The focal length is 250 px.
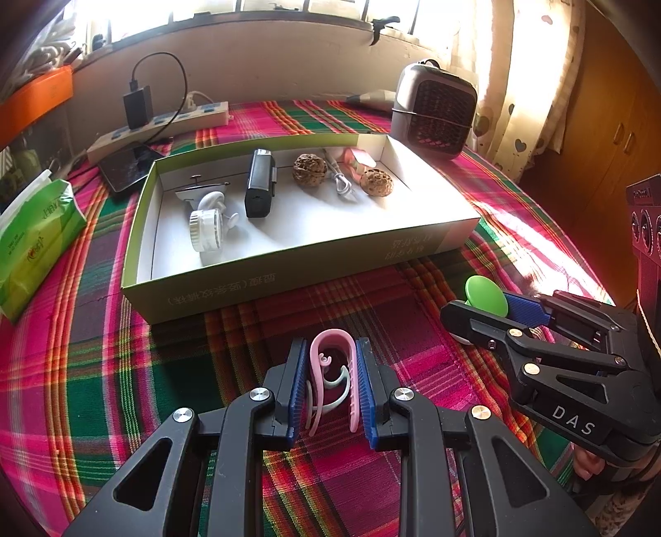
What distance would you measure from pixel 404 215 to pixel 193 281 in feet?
0.573

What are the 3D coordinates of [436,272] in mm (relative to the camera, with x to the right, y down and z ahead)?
(78, -7, 176)

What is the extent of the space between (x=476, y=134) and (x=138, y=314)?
0.617 metres

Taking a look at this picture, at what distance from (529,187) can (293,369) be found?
1121mm

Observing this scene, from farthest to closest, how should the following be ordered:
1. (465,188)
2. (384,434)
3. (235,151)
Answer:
(465,188) > (235,151) > (384,434)

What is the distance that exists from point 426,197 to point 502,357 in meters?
0.171

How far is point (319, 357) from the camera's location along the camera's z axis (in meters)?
0.114

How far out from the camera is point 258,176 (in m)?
0.173

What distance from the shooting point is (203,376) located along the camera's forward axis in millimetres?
112

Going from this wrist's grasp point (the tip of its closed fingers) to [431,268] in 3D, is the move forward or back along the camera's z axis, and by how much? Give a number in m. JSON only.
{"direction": "forward", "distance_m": 0.047}

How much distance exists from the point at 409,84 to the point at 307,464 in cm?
36.6

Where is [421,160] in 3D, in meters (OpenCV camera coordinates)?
(0.088, -0.117, 0.215)

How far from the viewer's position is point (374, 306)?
0.152m

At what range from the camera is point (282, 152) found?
0.718ft

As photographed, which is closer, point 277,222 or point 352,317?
point 352,317

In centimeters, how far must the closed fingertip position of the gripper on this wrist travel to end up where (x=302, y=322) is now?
2.1

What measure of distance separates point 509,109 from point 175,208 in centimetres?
93.2

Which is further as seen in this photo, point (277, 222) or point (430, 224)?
point (277, 222)

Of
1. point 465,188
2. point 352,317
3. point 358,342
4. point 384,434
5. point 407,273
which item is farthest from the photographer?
point 465,188

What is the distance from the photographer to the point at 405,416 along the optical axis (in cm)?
7.1

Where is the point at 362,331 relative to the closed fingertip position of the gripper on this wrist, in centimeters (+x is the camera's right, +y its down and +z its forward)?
(1.9, -0.6, 1.0)

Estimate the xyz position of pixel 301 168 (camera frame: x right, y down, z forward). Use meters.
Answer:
(-0.025, -0.097, 0.203)

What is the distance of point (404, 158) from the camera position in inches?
9.25

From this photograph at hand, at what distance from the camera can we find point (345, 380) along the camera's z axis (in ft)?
0.388

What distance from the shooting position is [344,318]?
5.68 inches

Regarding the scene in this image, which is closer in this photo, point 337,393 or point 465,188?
point 337,393

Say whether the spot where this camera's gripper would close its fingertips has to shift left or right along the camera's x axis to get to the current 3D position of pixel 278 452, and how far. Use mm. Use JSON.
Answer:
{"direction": "left", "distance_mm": 23}
